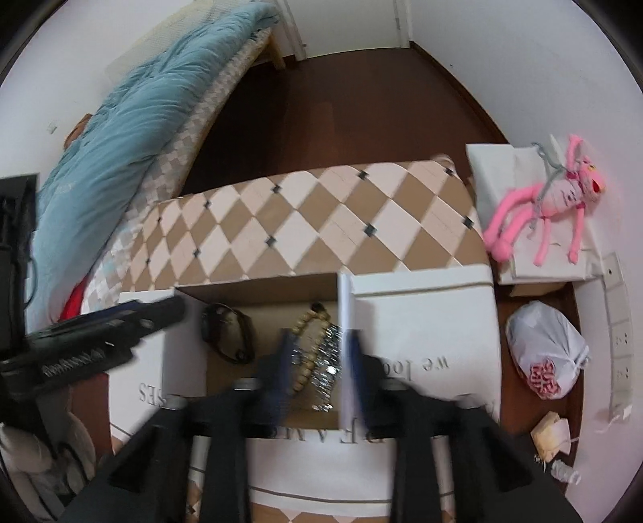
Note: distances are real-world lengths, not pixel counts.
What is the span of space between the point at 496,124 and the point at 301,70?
140.4 centimetres

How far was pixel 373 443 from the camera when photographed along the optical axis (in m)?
0.196

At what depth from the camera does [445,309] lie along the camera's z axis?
22.8 cm

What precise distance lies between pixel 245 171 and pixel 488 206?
0.980 m

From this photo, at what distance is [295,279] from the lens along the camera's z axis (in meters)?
0.209

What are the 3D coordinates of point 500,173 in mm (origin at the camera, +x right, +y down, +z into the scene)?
(503, -277, 516)

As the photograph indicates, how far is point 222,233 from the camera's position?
13.00 inches

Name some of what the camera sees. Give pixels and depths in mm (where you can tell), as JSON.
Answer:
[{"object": "bead bracelet", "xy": [308, 357]}, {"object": "black bracelet", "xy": [226, 334]}, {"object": "plastic bag", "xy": [546, 350]}, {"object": "silver chain", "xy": [328, 369]}, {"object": "white printed cloth", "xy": [422, 322], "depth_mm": 230}, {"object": "teal duvet", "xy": [120, 133]}]

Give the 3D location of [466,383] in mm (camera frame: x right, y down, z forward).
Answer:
(144, 109, 196)

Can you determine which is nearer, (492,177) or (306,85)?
(492,177)

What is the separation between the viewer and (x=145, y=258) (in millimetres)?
361

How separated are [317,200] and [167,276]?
0.827 ft

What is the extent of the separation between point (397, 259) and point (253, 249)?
176 millimetres

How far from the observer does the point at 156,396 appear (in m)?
0.264

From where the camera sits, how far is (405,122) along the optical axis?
3.115 ft

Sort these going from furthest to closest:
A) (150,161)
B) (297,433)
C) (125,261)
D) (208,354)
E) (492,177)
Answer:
(492,177) → (150,161) → (125,261) → (208,354) → (297,433)

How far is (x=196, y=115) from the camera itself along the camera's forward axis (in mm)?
562

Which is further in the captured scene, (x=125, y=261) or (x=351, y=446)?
(x=125, y=261)
